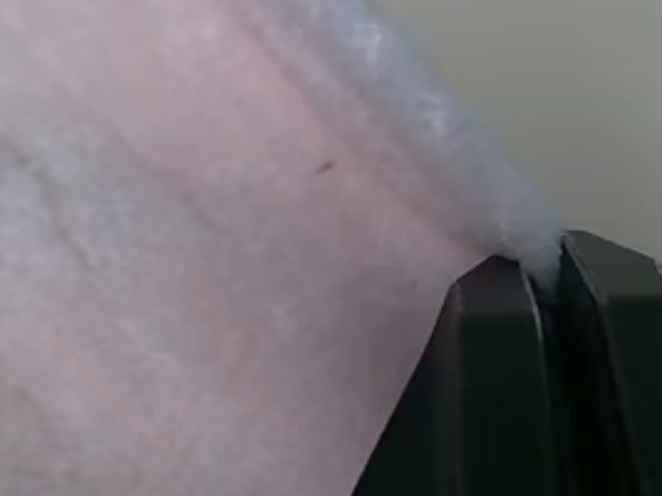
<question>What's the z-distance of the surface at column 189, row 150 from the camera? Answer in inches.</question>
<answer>4.4</answer>
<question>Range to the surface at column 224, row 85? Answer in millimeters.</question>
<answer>113</answer>
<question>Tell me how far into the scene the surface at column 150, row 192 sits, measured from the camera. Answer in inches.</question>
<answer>4.3</answer>
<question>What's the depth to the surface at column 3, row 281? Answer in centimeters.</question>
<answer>10.8</answer>
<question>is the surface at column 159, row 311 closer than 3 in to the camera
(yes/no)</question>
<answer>No</answer>
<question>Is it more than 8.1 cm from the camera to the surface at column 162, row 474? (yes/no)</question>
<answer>Yes</answer>
